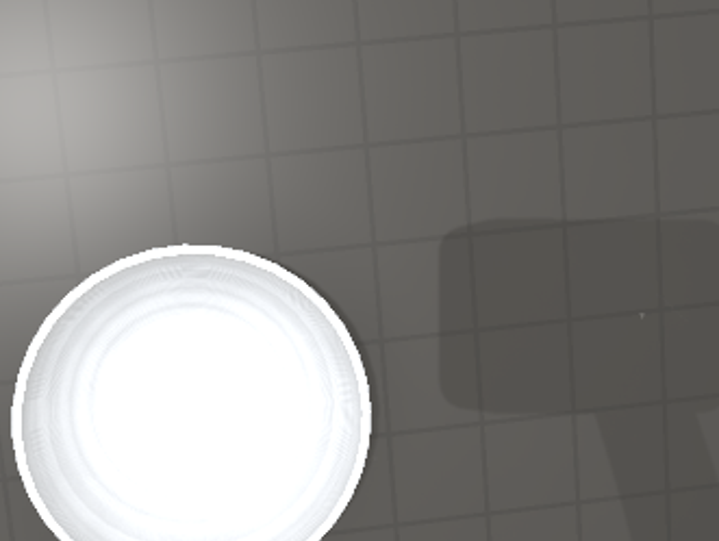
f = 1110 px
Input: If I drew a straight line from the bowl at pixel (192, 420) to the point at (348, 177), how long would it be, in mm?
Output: Approximately 108 mm.
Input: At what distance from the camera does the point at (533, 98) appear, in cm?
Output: Approximately 42.5 cm.
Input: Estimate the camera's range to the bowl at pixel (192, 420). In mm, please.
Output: Approximately 410 mm.
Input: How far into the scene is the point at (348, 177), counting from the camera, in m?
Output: Approximately 0.415 m.
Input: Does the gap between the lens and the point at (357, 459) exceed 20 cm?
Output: Yes.
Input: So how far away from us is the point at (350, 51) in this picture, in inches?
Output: Approximately 16.2 in.
